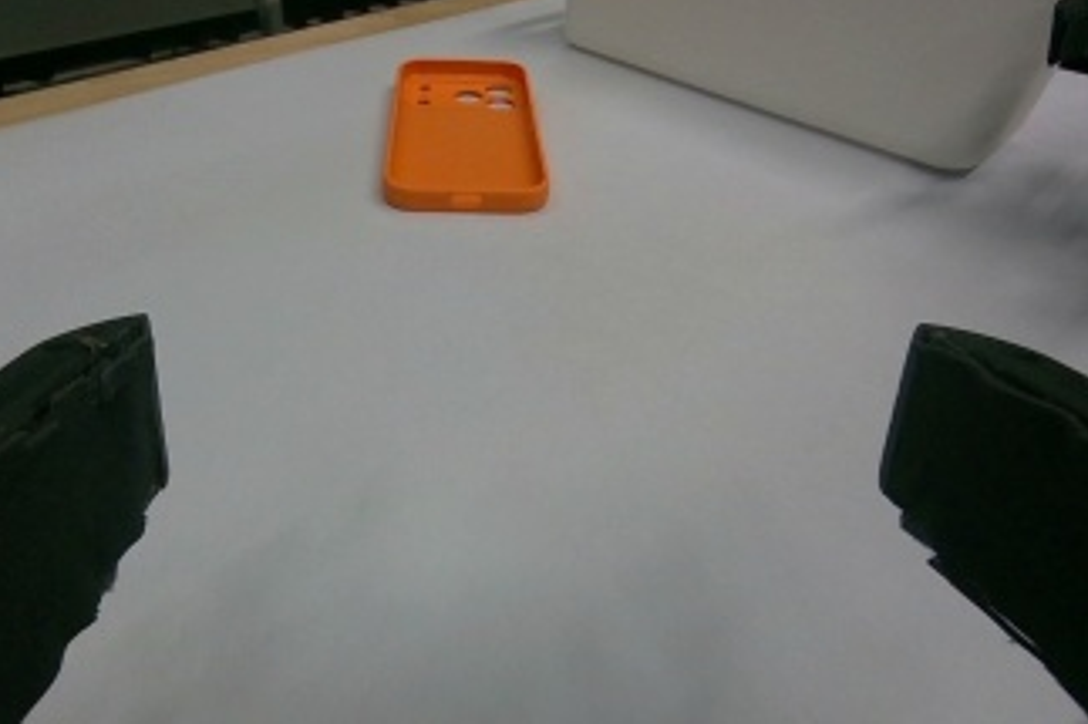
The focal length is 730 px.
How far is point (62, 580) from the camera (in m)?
0.07
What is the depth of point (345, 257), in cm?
29.2
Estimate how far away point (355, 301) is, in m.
0.27
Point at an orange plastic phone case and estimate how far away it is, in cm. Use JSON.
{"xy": [463, 146], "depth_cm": 37.2}
